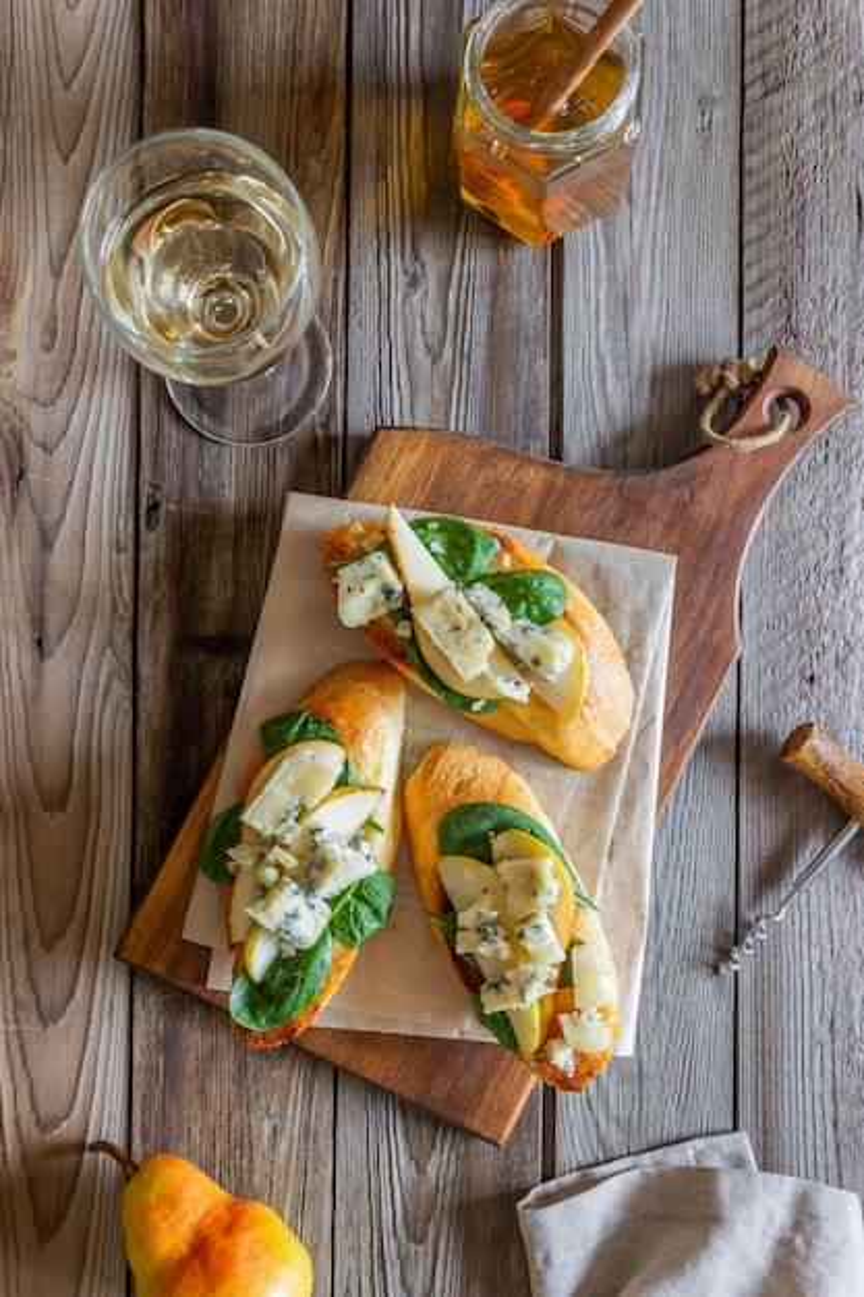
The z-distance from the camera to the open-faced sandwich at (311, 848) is 0.763 m.
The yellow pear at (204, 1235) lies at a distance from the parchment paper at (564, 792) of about 0.207 m.
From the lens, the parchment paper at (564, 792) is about 0.803 m away.
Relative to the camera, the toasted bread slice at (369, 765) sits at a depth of 0.781 m.
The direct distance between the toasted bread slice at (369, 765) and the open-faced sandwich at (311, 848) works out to 0.039 m.
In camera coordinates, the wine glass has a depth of 0.793 m.
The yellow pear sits 0.776 m from the camera.
